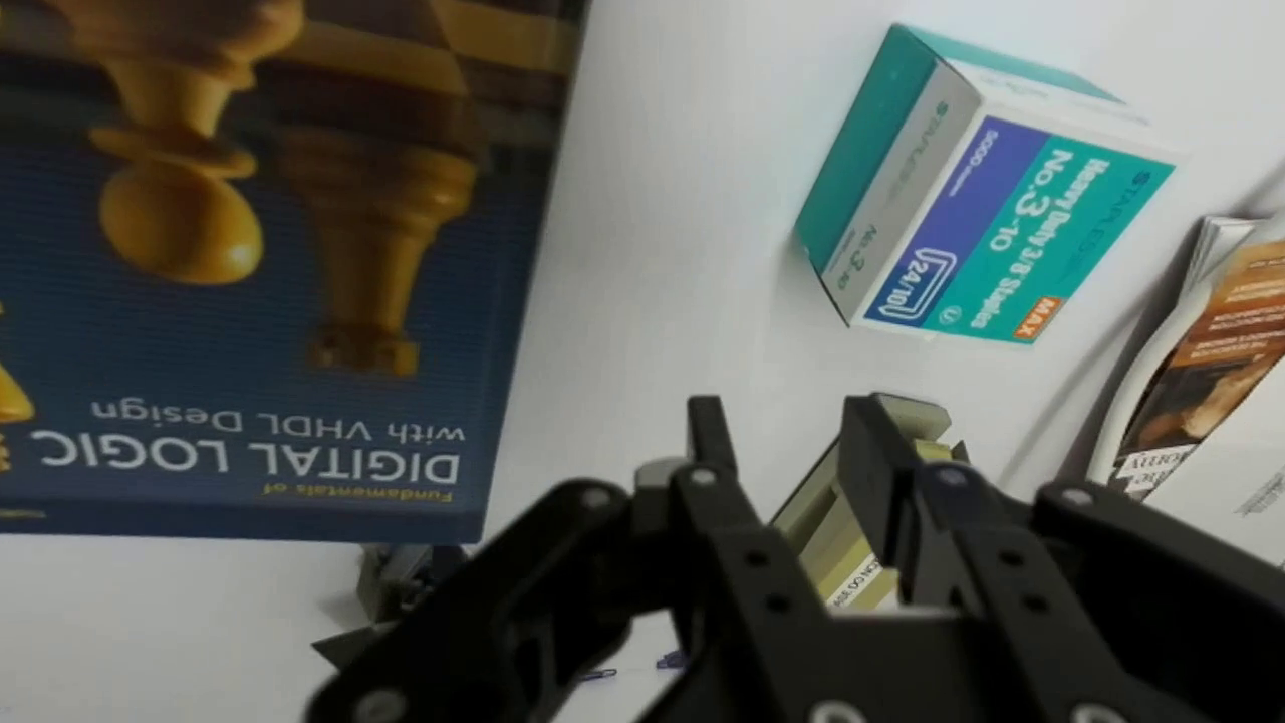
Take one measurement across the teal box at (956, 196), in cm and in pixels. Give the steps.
Real span ≈ 8.5 cm
Edges: (836, 137), (1096, 265)
Span in pixels = √((1096 - 836)² + (265 - 137)²) = 290 px
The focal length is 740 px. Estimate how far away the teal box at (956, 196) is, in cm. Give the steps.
Depth = focal length · real span / span in pixels = 740 · 8.5 / 290 = 21.7 cm
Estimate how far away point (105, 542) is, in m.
0.317
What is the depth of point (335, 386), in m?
0.221
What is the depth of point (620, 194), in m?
0.242
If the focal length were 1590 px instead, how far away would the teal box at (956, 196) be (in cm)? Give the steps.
Depth = focal length · real span / span in pixels = 1590 · 8.5 / 290 = 46.6 cm
